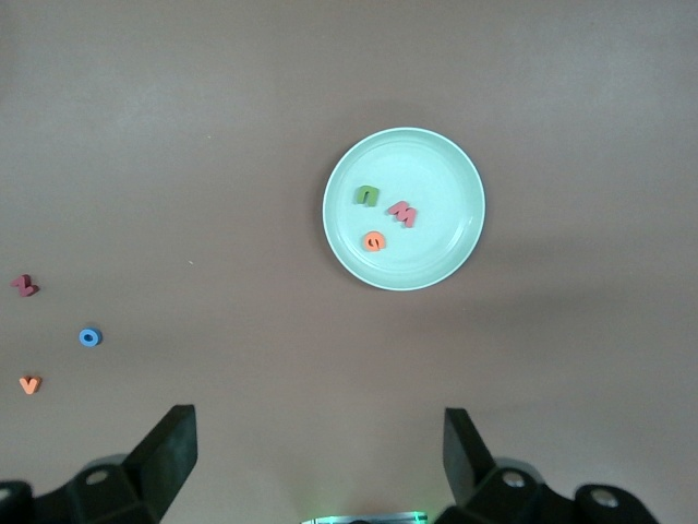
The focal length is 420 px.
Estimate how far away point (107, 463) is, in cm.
11.3
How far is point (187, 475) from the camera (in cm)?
13.9
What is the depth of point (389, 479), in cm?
63.5
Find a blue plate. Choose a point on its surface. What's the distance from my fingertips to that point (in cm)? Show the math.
Where the fingertips would meet: at (323, 417), depth ≈ 16.4 cm
Blue plate: at (416, 166), depth ≈ 51.8 cm
Forward = object depth - fingertip depth = 51.8 - 16.4 = 35.4 cm
Right of the fingertips ≈ 9.0 cm
Down from the fingertips ≈ -17.9 cm
Straight-line distance = √(forward² + right² + down²) = √(35.4² + 9.0² + (-17.9)²) = 40.7 cm
